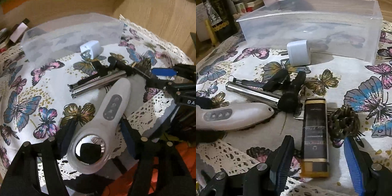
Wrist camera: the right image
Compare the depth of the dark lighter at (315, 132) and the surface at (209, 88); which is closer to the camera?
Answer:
the dark lighter at (315, 132)
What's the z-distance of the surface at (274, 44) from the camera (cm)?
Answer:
about 24.9 cm
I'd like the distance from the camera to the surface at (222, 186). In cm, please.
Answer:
about 6.1 cm
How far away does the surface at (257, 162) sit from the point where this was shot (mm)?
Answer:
about 120 mm
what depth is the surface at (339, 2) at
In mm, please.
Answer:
about 263 mm
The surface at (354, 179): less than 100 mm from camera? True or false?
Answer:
true
